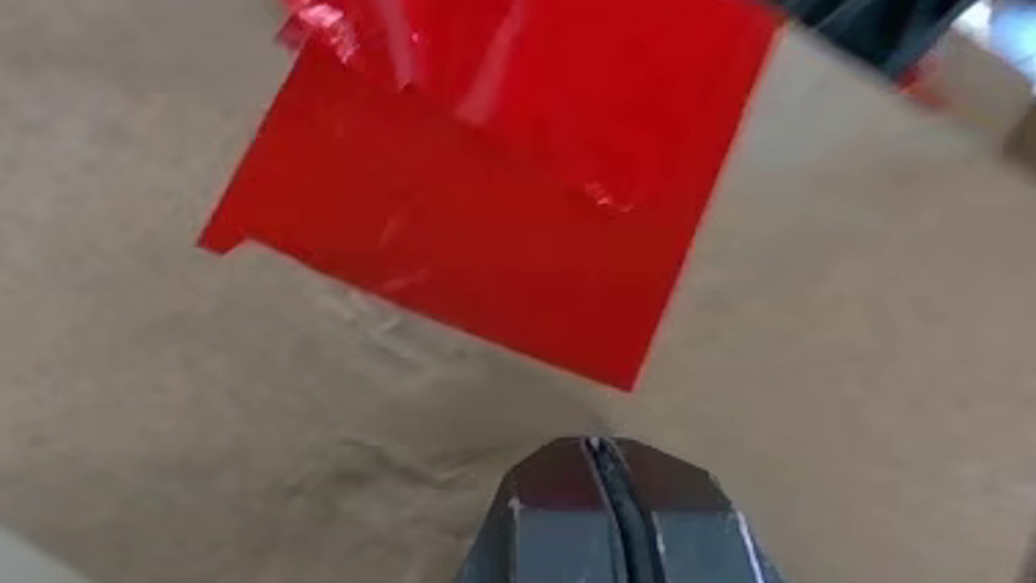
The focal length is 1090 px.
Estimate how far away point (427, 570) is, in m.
0.097
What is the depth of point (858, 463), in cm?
11.2
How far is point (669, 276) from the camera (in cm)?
11.1
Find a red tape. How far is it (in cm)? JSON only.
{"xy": [493, 147], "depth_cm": 11.1}
